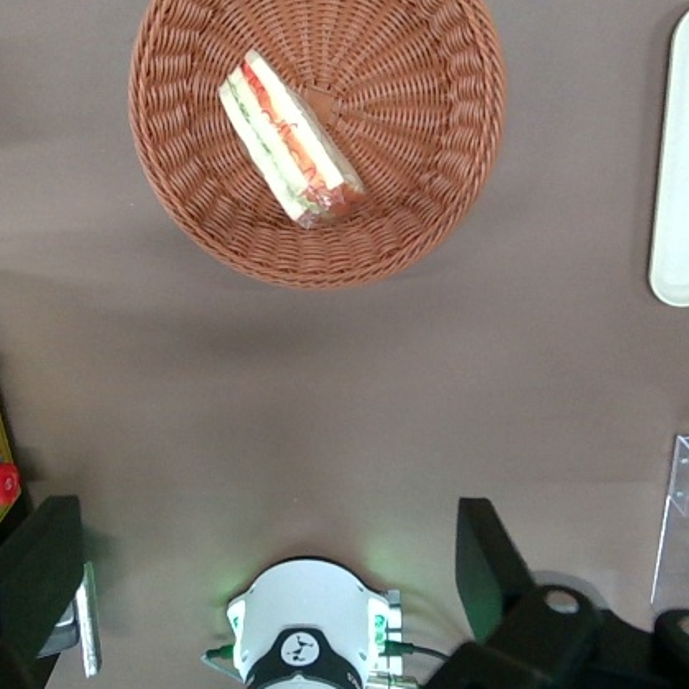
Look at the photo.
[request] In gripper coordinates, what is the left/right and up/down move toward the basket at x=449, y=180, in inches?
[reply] Move 4.7 in right and 3.6 in up.
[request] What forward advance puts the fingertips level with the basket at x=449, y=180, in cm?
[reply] Looks like 38.5 cm.
